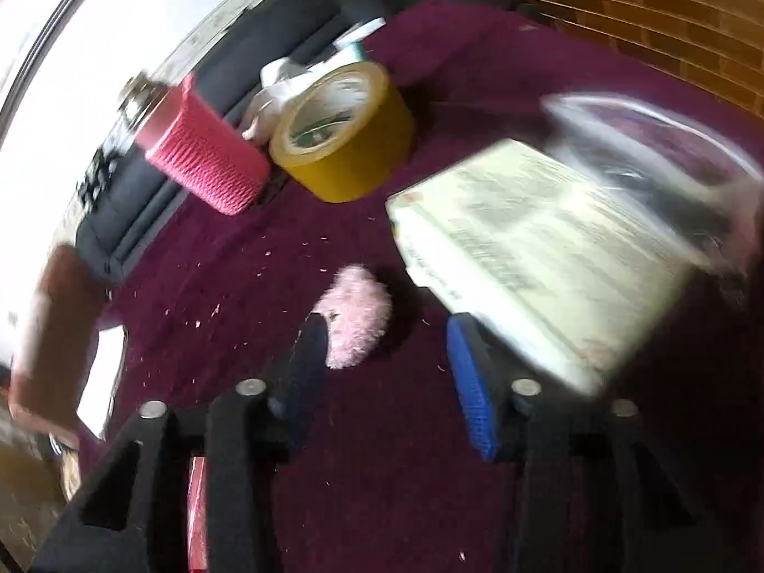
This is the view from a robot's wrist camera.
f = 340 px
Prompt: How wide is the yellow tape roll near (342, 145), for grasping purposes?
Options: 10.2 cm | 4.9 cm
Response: 10.2 cm

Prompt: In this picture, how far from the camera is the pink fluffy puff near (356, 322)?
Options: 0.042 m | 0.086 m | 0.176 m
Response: 0.176 m

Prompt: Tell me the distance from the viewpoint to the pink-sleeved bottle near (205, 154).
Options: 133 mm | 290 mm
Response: 290 mm

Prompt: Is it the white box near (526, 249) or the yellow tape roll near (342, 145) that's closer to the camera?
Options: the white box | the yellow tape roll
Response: the white box

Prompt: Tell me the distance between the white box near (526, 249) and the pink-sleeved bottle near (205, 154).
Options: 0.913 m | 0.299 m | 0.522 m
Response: 0.299 m

